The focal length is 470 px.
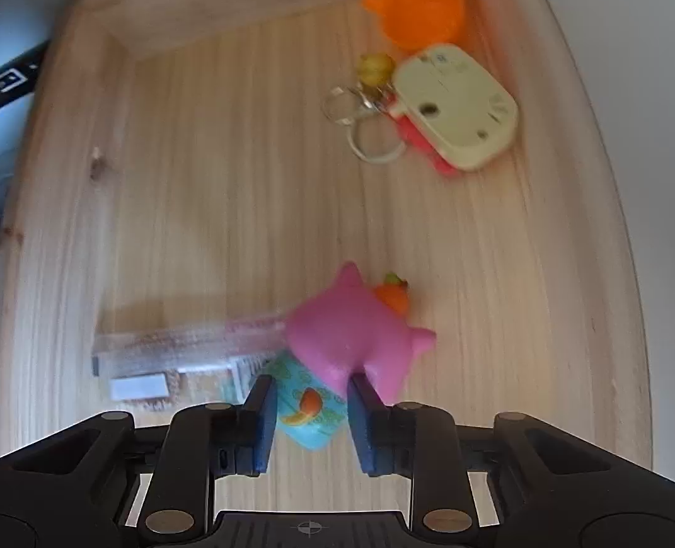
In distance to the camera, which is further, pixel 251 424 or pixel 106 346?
pixel 106 346

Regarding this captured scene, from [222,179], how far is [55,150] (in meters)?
0.09

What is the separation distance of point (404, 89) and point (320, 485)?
169mm

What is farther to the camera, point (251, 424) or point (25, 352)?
point (25, 352)

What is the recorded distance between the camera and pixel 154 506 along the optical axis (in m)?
0.06

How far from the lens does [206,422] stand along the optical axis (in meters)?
0.09

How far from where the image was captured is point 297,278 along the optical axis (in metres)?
0.20

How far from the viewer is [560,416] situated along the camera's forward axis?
16.7cm

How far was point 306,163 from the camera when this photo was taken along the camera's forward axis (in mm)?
215

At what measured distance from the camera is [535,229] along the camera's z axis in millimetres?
185

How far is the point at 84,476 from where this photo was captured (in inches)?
2.55

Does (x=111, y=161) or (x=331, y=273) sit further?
(x=111, y=161)

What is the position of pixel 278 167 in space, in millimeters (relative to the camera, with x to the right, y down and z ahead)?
(-27, -50, 217)

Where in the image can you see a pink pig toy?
(344, 334)

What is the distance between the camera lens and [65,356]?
197mm

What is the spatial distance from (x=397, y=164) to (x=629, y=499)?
16.9 centimetres

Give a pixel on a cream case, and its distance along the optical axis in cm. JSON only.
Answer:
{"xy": [457, 106], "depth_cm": 18.1}

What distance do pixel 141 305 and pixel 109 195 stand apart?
6.7 centimetres

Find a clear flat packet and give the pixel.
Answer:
(179, 353)

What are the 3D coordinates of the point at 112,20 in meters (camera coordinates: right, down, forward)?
(-0.128, -0.148, 0.223)
